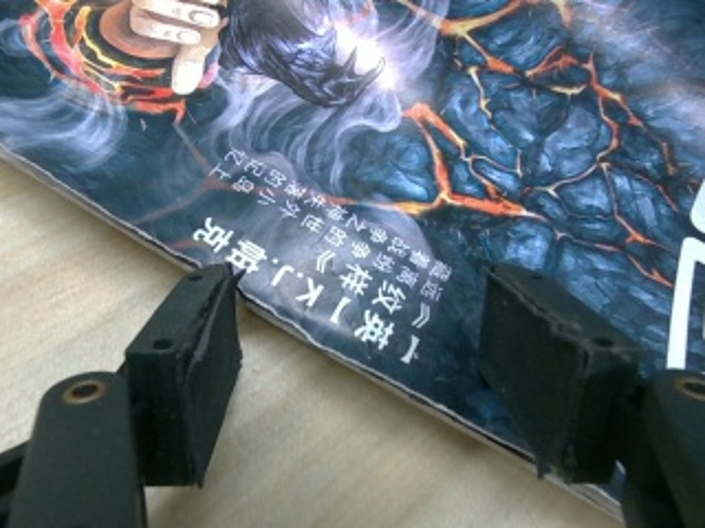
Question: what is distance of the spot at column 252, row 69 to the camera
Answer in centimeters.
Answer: The estimated depth of the spot at column 252, row 69 from the camera is 12.7 cm.

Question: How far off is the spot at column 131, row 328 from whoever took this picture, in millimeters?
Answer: The range from the camera to the spot at column 131, row 328 is 105 mm.

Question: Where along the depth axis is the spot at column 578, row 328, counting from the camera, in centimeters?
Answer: The spot at column 578, row 328 has a depth from the camera of 7.3 cm.

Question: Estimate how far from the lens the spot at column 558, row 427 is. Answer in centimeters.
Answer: The spot at column 558, row 427 has a depth from the camera of 7.2 cm.

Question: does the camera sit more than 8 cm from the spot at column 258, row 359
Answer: Yes.

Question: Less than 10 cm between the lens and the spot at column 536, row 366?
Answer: Yes.

